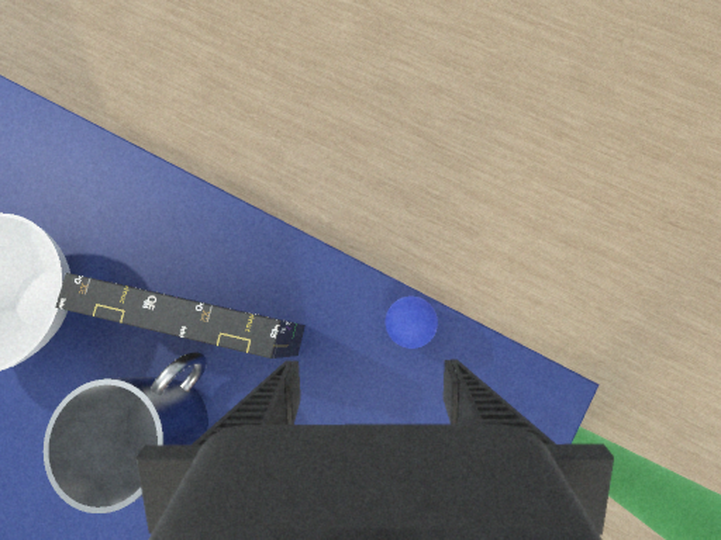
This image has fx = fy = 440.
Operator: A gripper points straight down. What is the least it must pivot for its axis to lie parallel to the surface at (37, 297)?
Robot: 90 deg
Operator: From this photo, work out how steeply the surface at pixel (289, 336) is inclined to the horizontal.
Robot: 90 deg
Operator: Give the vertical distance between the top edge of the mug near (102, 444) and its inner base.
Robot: 8 centimeters
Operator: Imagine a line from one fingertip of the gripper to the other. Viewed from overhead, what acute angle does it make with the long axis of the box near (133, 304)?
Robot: 13 deg
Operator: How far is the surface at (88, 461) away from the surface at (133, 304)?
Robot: 13 centimeters
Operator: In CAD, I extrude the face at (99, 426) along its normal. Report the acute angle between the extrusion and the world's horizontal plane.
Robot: 5 deg
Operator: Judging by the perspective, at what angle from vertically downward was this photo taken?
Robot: 11 deg
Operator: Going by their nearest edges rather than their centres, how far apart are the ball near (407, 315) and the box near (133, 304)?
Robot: 7 centimeters
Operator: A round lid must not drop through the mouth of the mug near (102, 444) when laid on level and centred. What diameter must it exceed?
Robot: 8 centimeters
